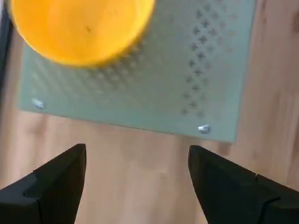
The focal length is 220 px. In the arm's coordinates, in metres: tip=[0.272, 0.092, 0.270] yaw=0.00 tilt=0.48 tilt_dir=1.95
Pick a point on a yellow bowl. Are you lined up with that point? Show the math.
Yellow bowl: at (79, 23)
Spot straight below the gripper: (158, 144)
Gap right in the image ≈ -0.065 m
Gap up in the image ≈ 0.118 m
Image right, in the arm's axes = (cos(yaw), sin(yaw)) = (cos(0.00), sin(0.00)) = (1.000, 0.000)
Image up, in the arm's axes = (-sin(yaw), cos(yaw)) = (0.000, 1.000)
Move = gap right × image right + gap up × image up = -0.065 × (1.000, 0.000) + 0.118 × (0.000, 1.000) = (-0.065, 0.118) m
Target = tip + move = (0.272, 0.092) + (-0.065, 0.118) = (0.207, 0.210) m
Distance to move = √((-0.065)² + 0.118²) = 0.135 m
Lined up (within 0.02 m)? 0.135 ≥ 0.02, so no
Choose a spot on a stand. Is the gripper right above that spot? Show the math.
Stand: at (175, 82)
Spot straight below the gripper: (158, 144)
Gap right in the image ≈ 0.023 m
Gap up in the image ≈ 0.067 m
Image right, in the arm's axes = (cos(yaw), sin(yaw)) = (cos(0.00), sin(0.00)) = (1.000, 0.000)
Image up, in the arm's axes = (-sin(yaw), cos(yaw)) = (0.000, 1.000)
Move = gap right × image right + gap up × image up = 0.023 × (1.000, 0.000) + 0.067 × (0.000, 1.000) = (0.023, 0.067) m
Target = tip + move = (0.272, 0.092) + (0.023, 0.067) = (0.295, 0.159) m
Distance to move = √(0.023² + 0.067²) = 0.071 m
Lined up (within 0.02 m)? 0.071 ≥ 0.02, so no
